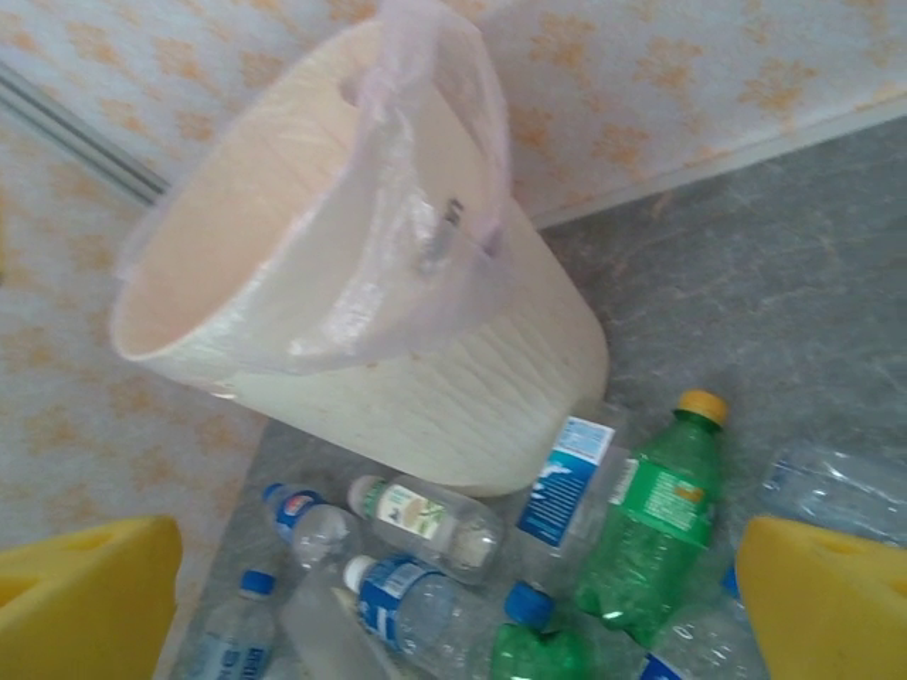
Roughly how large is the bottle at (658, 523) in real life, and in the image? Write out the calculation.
Real span ≈ 15.8 cm
Endpoints: (612, 628), (714, 396)
Span in pixels = sqrt((714 - 612)^2 + (628 - 396)^2) = 253 px
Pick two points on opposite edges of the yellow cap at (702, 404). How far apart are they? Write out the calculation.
Real span ≈ 2.9 cm
Endpoints: (682, 396), (725, 413)
Span in pixels = sqrt((725 - 682)^2 + (413 - 396)^2) = 46 px
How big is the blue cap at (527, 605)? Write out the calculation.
Real span ≈ 3.1 cm
Endpoints: (507, 595), (551, 617)
Span in pixels = sqrt((551 - 507)^2 + (617 - 595)^2) = 49 px
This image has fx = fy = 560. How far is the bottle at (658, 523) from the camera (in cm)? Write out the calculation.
Distance from the camera = focal length * real span / span in pixels = 560 * 15.8 / 253 = 35.0 cm
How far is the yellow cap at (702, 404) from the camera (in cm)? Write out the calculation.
Distance from the camera = focal length * real span / span in pixels = 560 * 2.9 / 46 = 35.3 cm
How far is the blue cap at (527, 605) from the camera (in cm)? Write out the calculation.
Distance from the camera = focal length * real span / span in pixels = 560 * 3.1 / 49 = 35.4 cm
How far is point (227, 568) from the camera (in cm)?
65.8
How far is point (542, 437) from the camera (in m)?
0.420
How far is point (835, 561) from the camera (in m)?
0.074
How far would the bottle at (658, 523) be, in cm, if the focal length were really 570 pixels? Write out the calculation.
Distance from the camera = focal length * real span / span in pixels = 570 * 15.8 / 253 = 35.6 cm
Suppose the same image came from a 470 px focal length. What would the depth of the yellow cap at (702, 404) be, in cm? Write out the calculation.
Distance from the camera = focal length * real span / span in pixels = 470 * 2.9 / 46 = 29.6 cm
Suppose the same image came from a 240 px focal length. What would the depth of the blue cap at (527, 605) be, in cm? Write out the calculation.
Distance from the camera = focal length * real span / span in pixels = 240 * 3.1 / 49 = 15.2 cm
